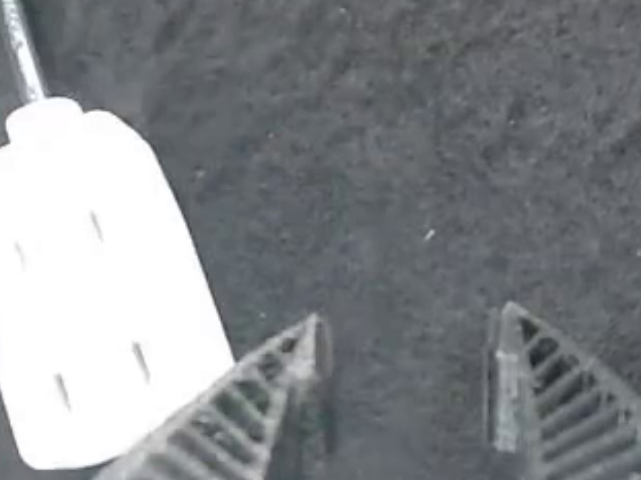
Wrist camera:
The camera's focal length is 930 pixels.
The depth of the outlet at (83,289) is 14 cm.
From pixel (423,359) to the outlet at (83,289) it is 5 cm.
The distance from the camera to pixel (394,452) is 15 cm.
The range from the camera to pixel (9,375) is 14 cm.
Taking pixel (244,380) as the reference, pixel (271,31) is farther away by 4 cm.
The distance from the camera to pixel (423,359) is 15 cm.
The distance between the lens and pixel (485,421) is 15 cm.
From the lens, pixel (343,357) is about 15 cm away.
